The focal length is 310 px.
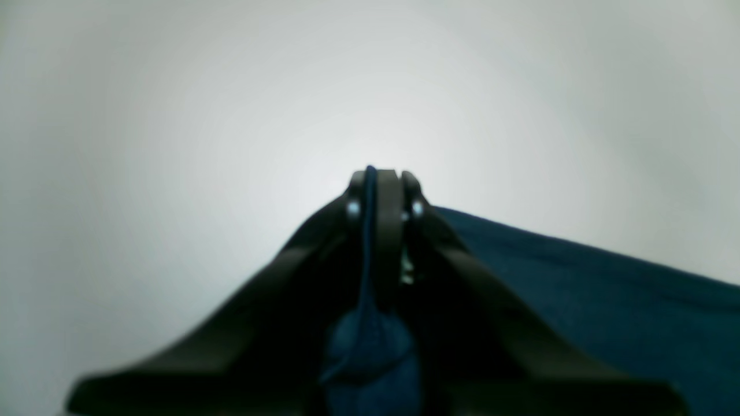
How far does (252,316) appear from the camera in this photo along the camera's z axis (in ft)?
0.194

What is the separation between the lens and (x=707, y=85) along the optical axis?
0.222 meters

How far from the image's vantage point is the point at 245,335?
5.4 centimetres

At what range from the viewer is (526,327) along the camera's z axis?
6.0 cm

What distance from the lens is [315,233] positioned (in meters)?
0.090

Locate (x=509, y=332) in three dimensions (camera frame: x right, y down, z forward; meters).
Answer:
(0.025, 0.023, 0.058)

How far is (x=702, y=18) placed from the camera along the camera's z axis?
0.222m

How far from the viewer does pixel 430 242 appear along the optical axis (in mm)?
88

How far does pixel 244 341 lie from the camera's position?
5.2cm

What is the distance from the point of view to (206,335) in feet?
0.179
